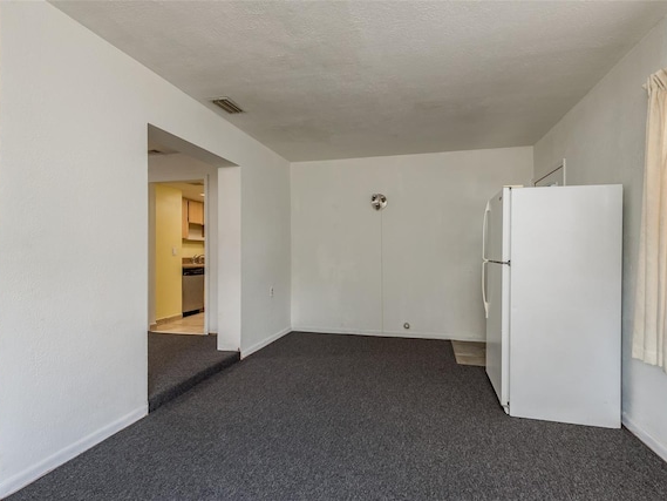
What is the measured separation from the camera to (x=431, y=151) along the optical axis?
14.6ft

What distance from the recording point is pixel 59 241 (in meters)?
1.91

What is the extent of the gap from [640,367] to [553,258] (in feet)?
2.61

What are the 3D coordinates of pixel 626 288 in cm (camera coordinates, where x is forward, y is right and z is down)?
(227, 193, 25)

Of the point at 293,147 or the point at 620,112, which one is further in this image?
the point at 293,147

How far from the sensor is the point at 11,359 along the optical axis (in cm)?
168

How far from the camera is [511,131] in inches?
145

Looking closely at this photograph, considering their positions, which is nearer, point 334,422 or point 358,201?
point 334,422

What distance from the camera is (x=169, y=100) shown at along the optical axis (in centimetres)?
267

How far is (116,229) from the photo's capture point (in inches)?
88.8

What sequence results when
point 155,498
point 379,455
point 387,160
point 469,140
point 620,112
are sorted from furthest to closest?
1. point 387,160
2. point 469,140
3. point 620,112
4. point 379,455
5. point 155,498

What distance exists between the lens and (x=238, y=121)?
3.43 m

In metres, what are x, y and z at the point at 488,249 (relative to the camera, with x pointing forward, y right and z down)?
(3.03, 1.35, -0.01)

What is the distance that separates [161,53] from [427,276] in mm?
3618

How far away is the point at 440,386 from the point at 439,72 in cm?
243

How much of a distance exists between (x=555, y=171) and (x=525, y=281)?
172 cm

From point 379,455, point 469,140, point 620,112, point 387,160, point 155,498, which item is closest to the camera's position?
point 155,498

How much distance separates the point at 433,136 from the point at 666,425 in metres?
3.05

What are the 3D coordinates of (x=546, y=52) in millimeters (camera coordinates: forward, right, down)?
(2189, 1348, -1249)

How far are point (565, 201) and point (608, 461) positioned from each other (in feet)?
5.05

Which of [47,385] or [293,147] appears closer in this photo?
[47,385]

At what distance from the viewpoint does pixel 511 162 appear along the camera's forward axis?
4276 mm

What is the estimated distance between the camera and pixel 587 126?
277 cm
